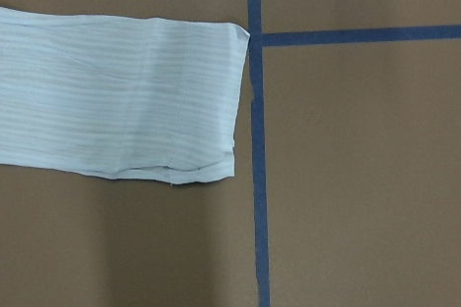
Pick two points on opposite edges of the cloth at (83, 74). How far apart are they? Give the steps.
Physical size ~ 12.1 cm
Opposite edges: (74, 171), (90, 14)
Size in pixels = sqrt((90 - 74)**2 + (171 - 14)**2) = 158 px
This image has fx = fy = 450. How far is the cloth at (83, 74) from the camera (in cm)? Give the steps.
Distance = focal length * physical size / size in pixels = 450 * 12.1 / 158 = 34.5 cm
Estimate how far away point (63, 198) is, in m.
0.357
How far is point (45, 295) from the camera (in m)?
0.360
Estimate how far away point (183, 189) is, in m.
0.353
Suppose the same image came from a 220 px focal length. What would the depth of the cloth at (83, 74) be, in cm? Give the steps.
Distance = focal length * physical size / size in pixels = 220 * 12.1 / 158 = 16.8 cm
